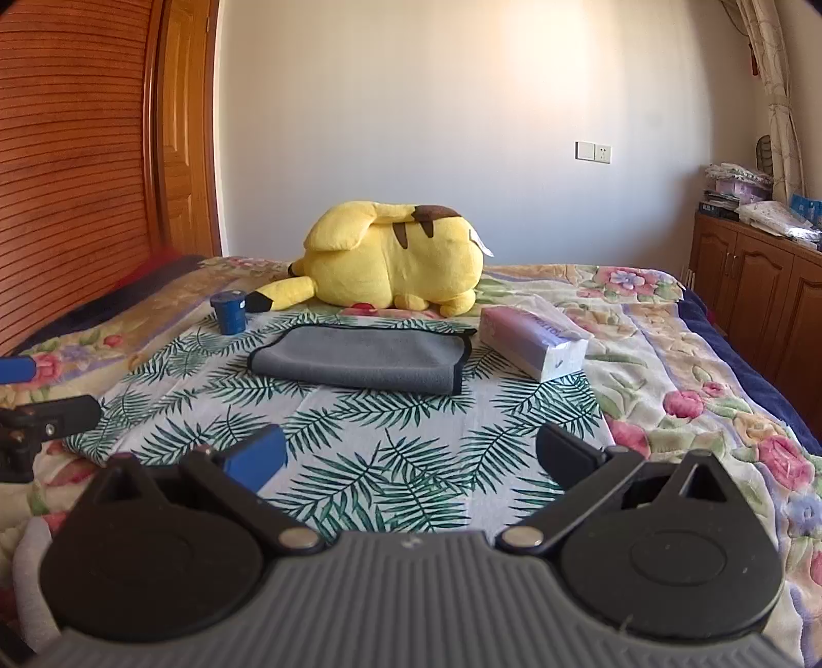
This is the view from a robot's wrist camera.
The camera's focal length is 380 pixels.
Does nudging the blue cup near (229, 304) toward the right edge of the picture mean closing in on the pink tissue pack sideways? yes
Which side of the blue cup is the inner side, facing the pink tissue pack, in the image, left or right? right
